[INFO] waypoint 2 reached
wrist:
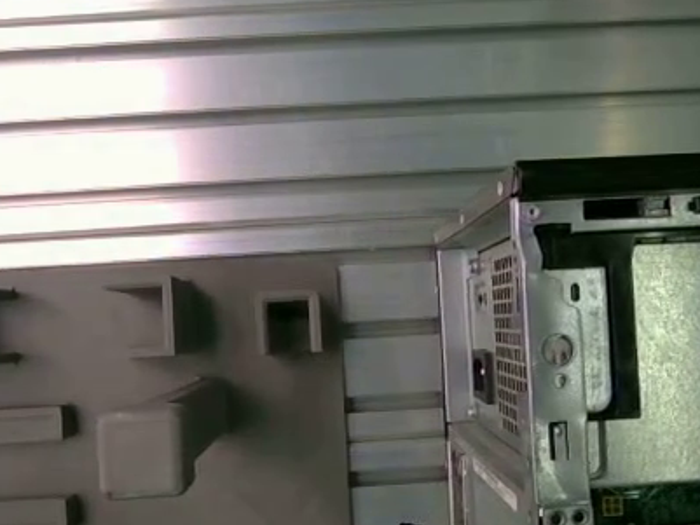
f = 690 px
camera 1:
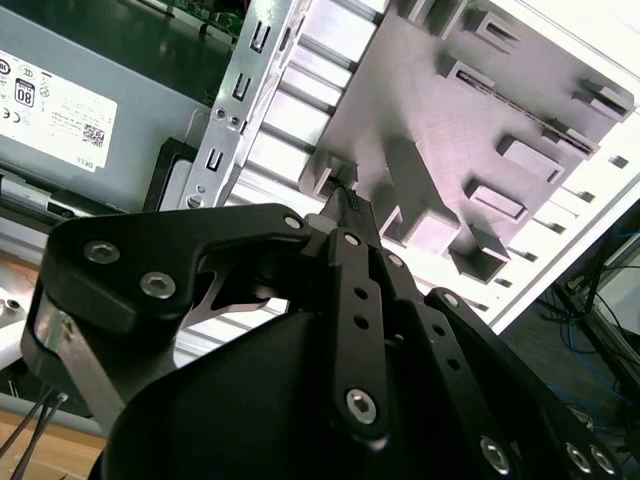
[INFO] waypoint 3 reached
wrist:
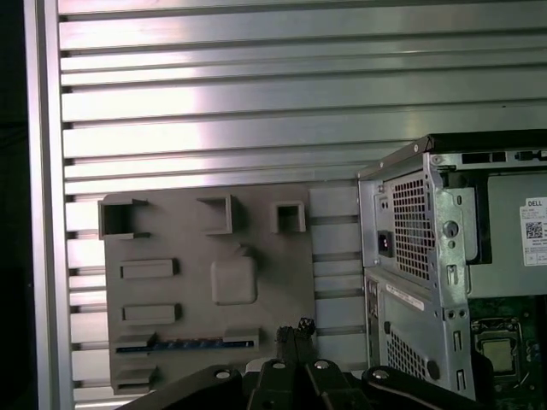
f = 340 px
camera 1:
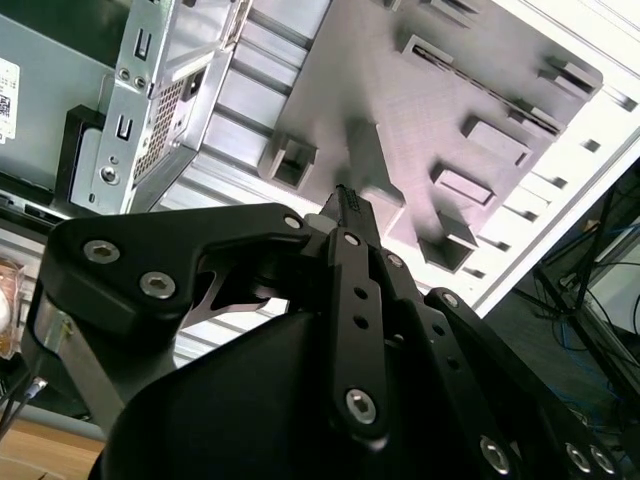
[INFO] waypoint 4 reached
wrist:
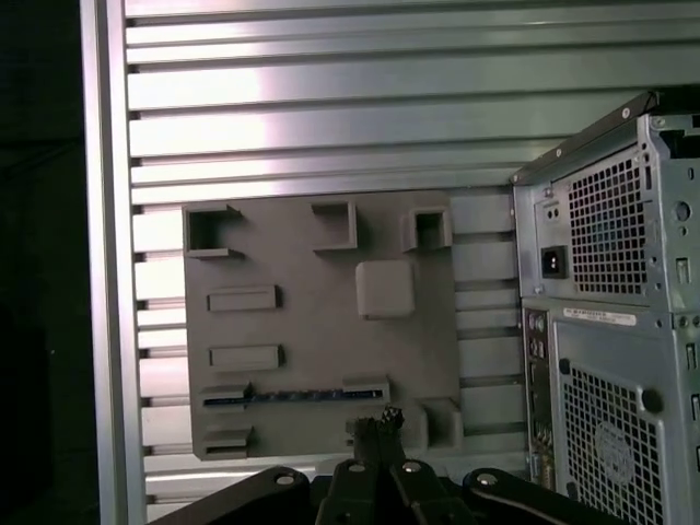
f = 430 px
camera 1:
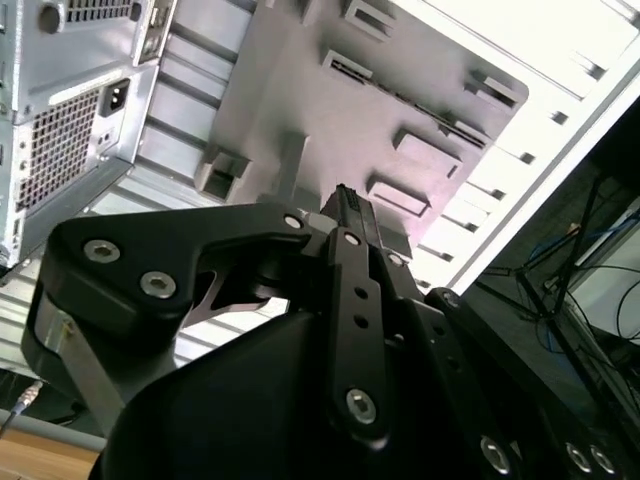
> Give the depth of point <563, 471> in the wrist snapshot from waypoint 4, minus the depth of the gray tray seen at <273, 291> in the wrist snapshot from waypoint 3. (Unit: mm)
-64 mm
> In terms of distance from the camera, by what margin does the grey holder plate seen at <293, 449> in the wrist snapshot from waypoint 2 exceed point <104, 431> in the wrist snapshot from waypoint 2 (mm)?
138 mm
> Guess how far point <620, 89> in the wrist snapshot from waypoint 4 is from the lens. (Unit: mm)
368 mm
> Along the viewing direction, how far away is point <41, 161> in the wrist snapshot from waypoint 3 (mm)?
364 mm
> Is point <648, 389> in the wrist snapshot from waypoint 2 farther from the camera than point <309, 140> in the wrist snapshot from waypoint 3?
no
